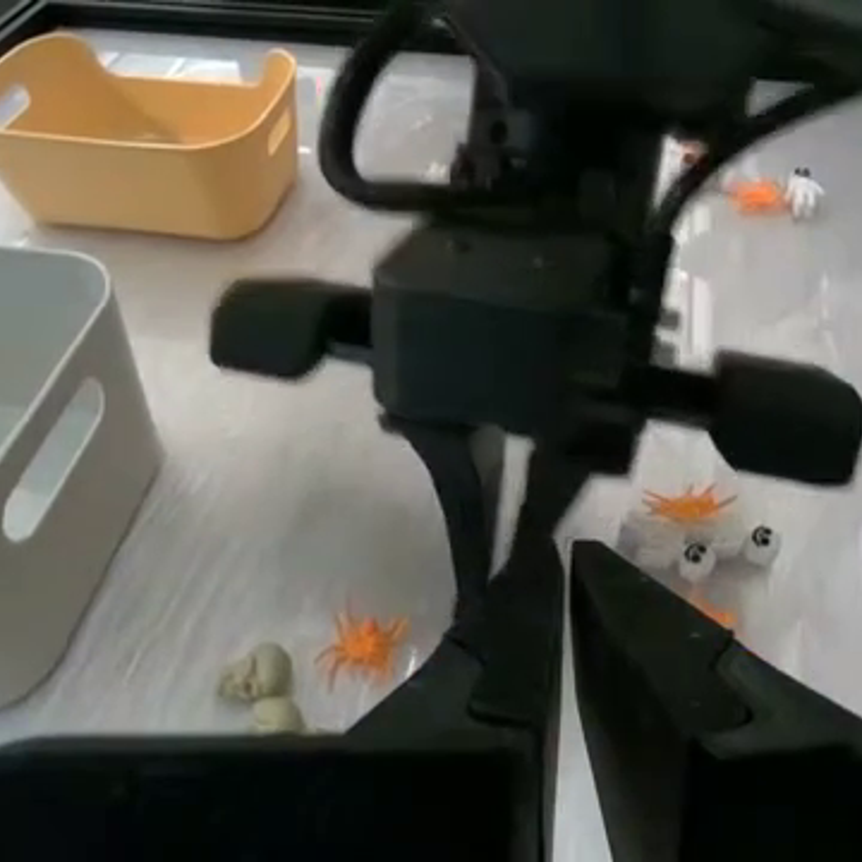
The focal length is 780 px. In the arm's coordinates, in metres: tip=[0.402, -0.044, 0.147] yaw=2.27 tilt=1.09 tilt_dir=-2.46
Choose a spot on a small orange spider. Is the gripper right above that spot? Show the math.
Small orange spider: at (688, 511)
Spot straight below the gripper: (517, 856)
Error right in the picture: about 0.065 m
Error up in the picture: about 0.115 m
Picture right, in the arm's axes = (cos(yaw), sin(yaw)) = (cos(2.27), sin(2.27)) = (-0.644, 0.765)
Picture up, in the arm's axes = (-sin(yaw), cos(yaw)) = (-0.765, -0.644)
Move = error right * picture right + error up * picture up = 0.065 * (-0.644, 0.765) + 0.115 * (-0.765, -0.644) = (-0.130, -0.024) m
New position = tip + move = (0.402, -0.044) + (-0.130, -0.024) = (0.272, -0.068) m
Distance to move = sqrt((-0.130)^2 + (-0.024)^2) = 0.132 m
Lined up (within 0.02 m)? 0.132 >= 0.02, so no
